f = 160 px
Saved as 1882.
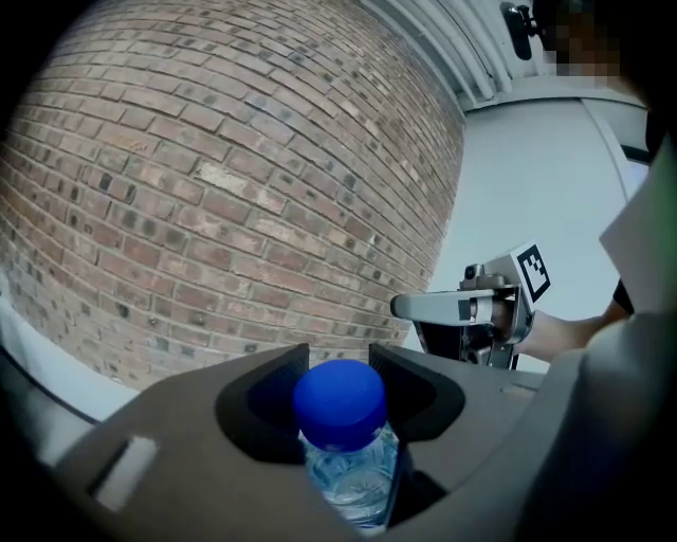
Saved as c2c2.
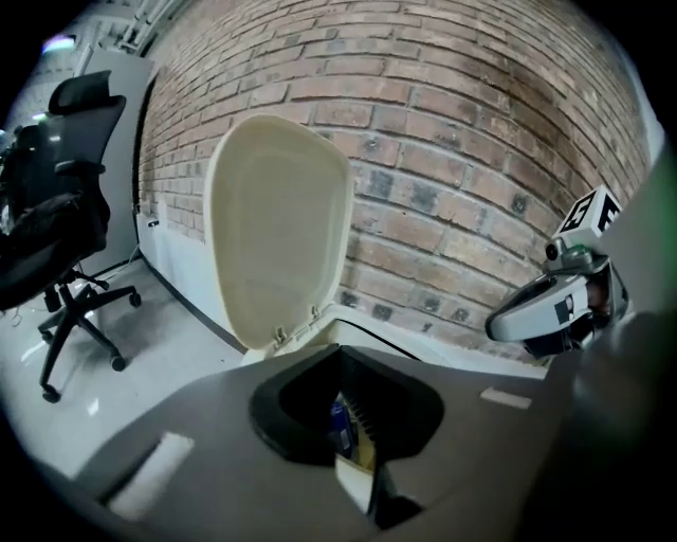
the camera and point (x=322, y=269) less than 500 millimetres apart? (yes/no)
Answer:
yes
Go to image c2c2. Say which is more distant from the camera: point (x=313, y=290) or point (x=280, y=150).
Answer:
The farther one is point (x=313, y=290).
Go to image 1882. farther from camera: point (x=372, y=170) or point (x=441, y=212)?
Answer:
The more distant is point (x=441, y=212).
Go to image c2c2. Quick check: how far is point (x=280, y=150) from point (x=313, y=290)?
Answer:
Best guess: 182 millimetres.
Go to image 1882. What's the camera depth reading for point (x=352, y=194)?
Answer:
Depth: 476 millimetres.
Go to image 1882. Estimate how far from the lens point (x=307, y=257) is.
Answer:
Roughly 450 millimetres.
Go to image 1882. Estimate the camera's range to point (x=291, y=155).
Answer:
It's about 359 millimetres away.
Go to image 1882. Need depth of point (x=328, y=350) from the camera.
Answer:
571 millimetres.
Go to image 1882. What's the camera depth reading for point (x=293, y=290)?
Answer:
It's roughly 450 millimetres from the lens.
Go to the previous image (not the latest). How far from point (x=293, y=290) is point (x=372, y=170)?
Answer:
474 millimetres or so.
